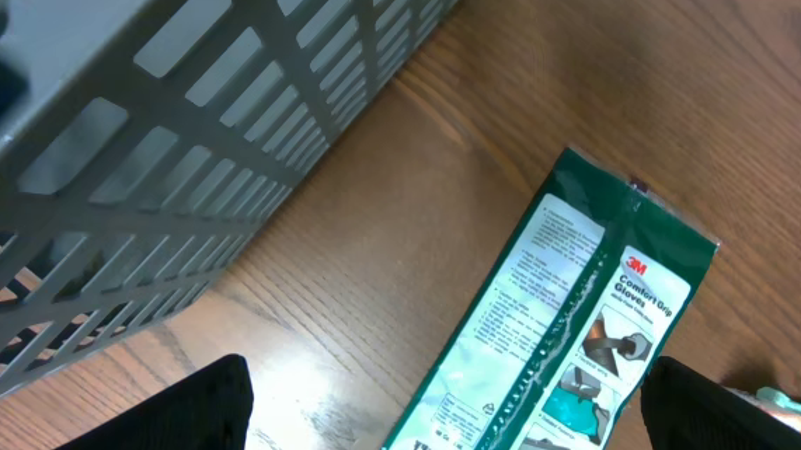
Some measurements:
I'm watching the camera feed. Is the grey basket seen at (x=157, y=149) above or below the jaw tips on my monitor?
above
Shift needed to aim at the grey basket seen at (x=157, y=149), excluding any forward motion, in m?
0.079 metres left, 0.035 metres up
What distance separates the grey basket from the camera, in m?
0.126 metres
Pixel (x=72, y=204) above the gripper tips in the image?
yes
